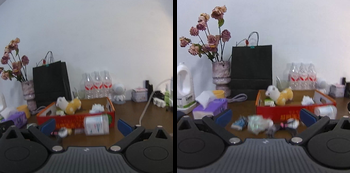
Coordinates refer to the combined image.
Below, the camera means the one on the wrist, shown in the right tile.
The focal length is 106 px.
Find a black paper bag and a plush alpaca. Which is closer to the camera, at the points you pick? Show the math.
Black paper bag: pixel (251, 72), depth ~ 62.5 cm
Plush alpaca: pixel (280, 96), depth ~ 53.1 cm
Comparison: 53.1 < 62.5
Closer: plush alpaca
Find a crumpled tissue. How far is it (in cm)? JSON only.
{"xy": [307, 100], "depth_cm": 53.8}
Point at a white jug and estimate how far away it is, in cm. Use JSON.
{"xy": [183, 87], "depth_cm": 41.0}
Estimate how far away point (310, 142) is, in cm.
5.5
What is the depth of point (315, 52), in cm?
68.5
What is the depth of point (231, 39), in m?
0.706
